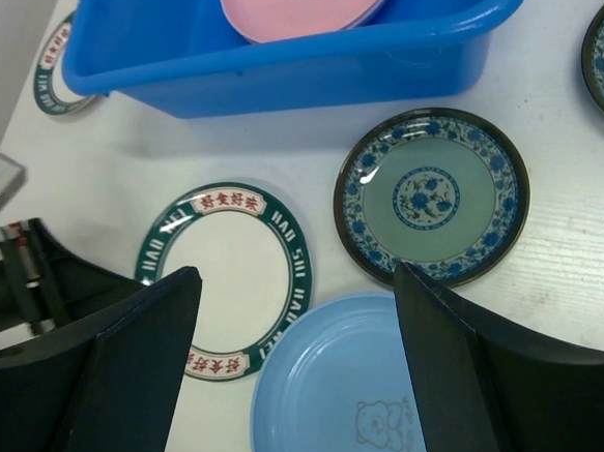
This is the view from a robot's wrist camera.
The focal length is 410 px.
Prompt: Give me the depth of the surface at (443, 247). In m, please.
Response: 0.315 meters

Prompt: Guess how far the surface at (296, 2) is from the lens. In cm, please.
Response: 42.0 centimeters

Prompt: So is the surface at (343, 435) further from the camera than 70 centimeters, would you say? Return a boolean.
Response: False

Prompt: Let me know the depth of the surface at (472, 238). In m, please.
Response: 0.307 meters

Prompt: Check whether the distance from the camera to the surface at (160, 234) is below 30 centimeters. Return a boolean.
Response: False

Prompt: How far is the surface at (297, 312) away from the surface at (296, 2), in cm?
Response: 31.5 centimeters

